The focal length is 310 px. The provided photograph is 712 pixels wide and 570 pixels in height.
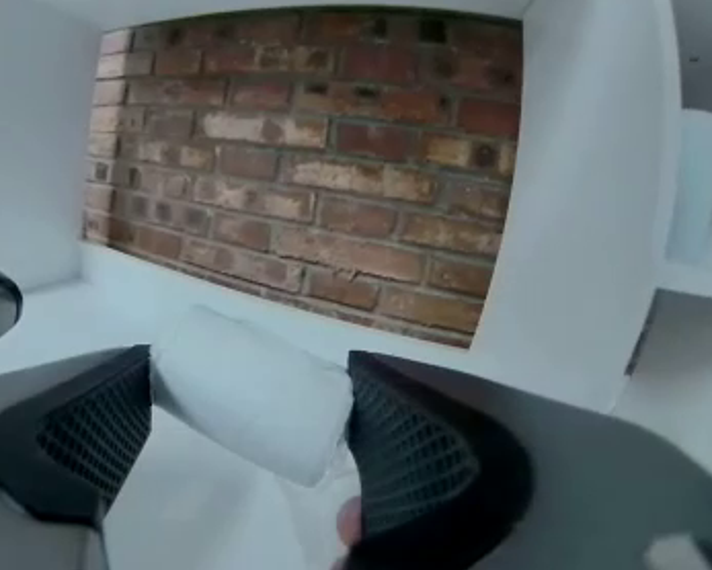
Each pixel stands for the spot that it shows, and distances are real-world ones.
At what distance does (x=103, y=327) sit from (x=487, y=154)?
2.099ft

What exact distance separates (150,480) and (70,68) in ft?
2.03

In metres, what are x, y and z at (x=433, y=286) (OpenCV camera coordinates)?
(0.120, 0.003, 0.500)

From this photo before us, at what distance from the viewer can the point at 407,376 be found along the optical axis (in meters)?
0.09

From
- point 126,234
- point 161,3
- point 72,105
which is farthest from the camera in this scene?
point 126,234

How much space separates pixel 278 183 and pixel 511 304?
361 millimetres

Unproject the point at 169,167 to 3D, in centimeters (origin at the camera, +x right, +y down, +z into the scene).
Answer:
(-33.5, -20.8, 46.4)

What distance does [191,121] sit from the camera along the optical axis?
43.5cm

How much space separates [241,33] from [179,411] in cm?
55.8

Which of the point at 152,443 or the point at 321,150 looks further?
the point at 321,150

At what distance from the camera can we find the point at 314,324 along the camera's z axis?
44.2 cm

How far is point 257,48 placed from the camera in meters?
0.39

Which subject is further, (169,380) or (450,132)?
(450,132)

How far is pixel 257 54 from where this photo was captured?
0.39 meters

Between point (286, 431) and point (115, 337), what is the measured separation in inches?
17.43

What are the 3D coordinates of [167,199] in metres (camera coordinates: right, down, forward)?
(-0.346, -0.149, 0.485)

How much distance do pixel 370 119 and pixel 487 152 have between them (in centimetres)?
17.9

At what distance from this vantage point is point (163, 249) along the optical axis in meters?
0.52

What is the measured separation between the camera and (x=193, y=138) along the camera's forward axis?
1.459 ft

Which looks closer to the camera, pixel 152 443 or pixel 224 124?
pixel 152 443

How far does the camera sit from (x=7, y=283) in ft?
0.28

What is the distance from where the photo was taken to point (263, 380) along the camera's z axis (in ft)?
0.30

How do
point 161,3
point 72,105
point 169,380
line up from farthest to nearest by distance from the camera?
point 72,105 > point 161,3 > point 169,380
